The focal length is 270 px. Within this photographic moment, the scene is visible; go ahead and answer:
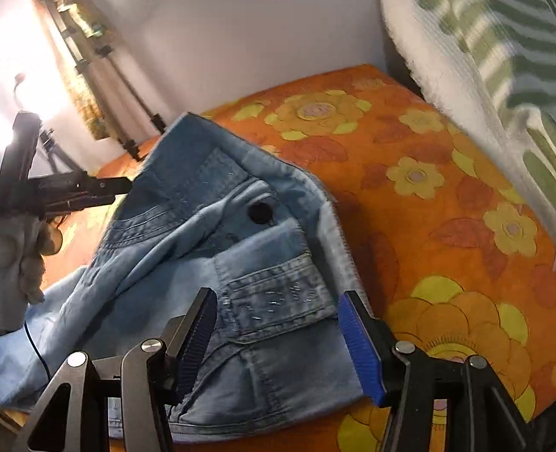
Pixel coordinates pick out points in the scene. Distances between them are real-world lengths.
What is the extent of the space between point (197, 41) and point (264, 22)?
13.8cm

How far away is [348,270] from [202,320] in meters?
0.136

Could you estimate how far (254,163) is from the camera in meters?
0.280

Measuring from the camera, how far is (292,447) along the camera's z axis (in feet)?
0.463

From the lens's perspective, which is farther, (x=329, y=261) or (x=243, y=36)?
(x=243, y=36)

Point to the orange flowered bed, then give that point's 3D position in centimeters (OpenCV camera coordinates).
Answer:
(446,223), at (15.8, -0.3, 21.4)

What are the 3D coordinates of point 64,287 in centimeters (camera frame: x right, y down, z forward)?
(-32.4, 9.2, 29.8)

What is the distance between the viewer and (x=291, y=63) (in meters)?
0.484

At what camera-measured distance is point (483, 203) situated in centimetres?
21.0

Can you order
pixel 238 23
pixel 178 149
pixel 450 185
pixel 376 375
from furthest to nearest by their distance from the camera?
pixel 238 23, pixel 178 149, pixel 450 185, pixel 376 375

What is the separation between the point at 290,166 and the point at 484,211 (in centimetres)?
20.7

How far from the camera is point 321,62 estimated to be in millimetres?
486

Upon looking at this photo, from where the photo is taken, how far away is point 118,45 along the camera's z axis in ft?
1.240

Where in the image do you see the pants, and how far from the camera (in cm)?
(205, 231), 24.7 cm

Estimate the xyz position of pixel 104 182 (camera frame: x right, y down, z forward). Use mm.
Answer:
(-175, -45, 225)

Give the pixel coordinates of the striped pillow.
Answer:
[532, 63]

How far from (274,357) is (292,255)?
0.084 metres

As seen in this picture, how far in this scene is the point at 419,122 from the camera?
311 mm

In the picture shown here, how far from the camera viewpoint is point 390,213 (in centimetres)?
24.1

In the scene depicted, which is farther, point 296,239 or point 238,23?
point 238,23
